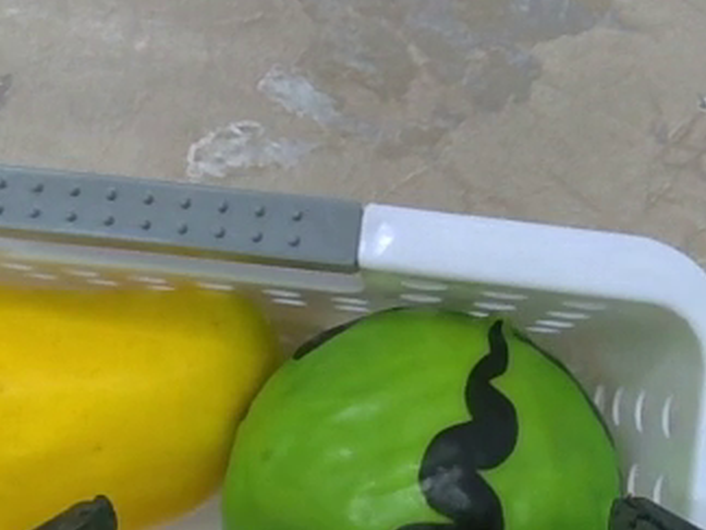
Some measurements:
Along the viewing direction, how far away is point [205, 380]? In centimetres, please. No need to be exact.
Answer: 19 centimetres.
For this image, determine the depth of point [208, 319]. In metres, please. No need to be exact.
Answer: 0.20 metres.
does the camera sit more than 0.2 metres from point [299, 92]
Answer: Yep.
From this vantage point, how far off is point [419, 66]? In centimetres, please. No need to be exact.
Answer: 25 centimetres.
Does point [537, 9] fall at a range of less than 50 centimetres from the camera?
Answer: Yep.
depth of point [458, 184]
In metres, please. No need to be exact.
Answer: 0.25 metres.
